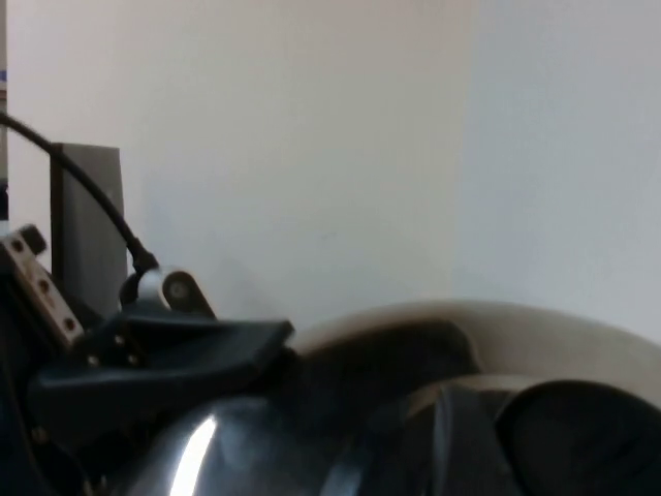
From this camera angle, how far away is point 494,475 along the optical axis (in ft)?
0.276

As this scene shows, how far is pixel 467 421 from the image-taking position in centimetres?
9.9
